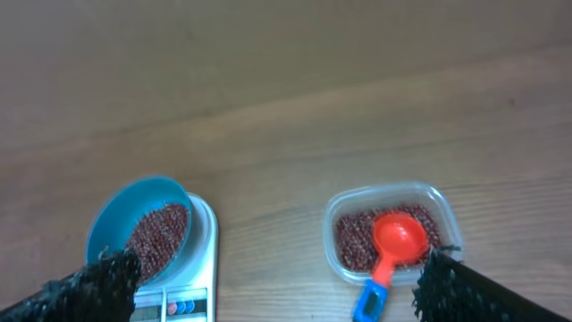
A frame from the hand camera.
### Give the lateral move that would center the gripper on the blue bowl at pixel x=144, y=197. [centimeters]
23.3cm left to line up with the blue bowl at pixel x=144, y=197.

### How far does the TCP still need to travel forward to reach the level of the scoop at pixel x=398, y=233 (centimeters)?
Around 24.3cm forward.

### What lateral correction lines the TCP up with the scoop at pixel x=398, y=233 (centimeters)?
Maybe 15.3cm right.

### what's the forward distance to the blue bowl at pixel x=144, y=197 from the fingertips along the gripper's pointing direction
[centimeters]
Around 33.7cm forward.

